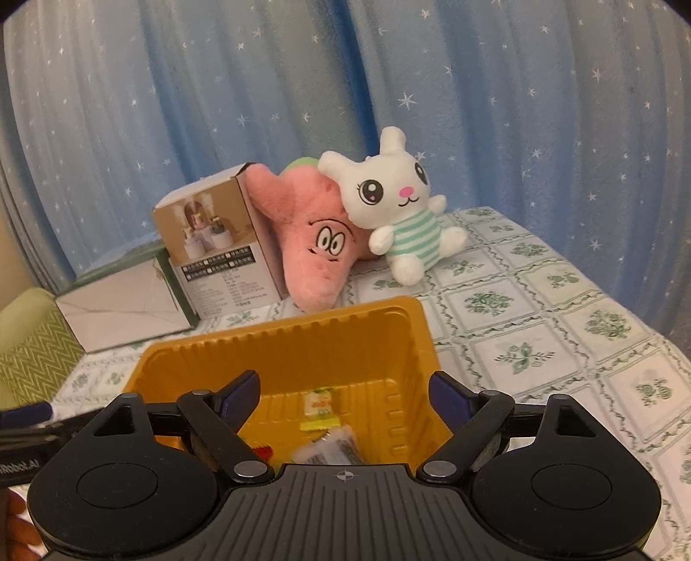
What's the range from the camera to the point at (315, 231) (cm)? About 40.2 centimeters.
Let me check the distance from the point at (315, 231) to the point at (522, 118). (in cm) About 47.4 centimeters.
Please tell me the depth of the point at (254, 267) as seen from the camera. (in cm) About 41.7 centimeters.
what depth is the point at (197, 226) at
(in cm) About 38.2 centimeters.
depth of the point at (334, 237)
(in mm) About 406 millimeters.
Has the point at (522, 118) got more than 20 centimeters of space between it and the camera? Yes.
